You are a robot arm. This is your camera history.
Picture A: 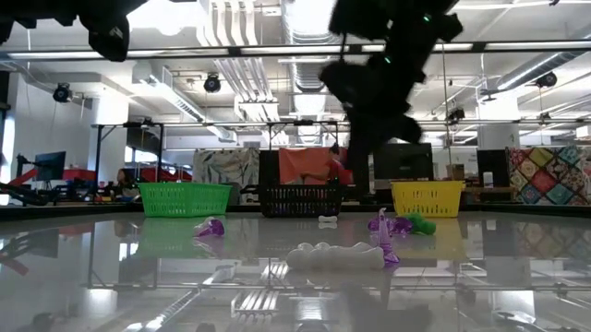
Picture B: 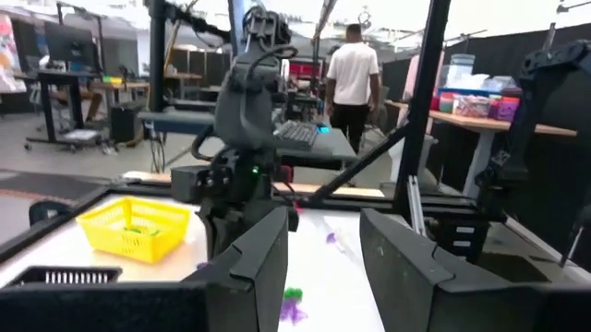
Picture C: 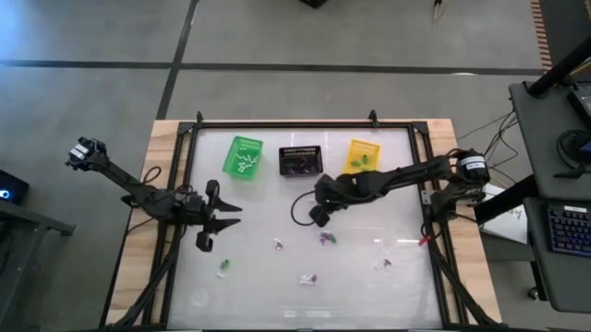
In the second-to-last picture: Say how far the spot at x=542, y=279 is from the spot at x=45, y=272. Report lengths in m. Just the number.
2.59
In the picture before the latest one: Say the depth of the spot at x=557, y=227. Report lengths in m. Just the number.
2.26
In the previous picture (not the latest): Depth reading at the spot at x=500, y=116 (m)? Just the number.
2.11
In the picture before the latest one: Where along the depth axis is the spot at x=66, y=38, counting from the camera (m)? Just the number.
3.52
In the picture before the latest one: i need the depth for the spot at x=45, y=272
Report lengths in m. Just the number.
0.37
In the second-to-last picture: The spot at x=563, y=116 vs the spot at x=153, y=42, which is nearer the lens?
spot at x=153, y=42
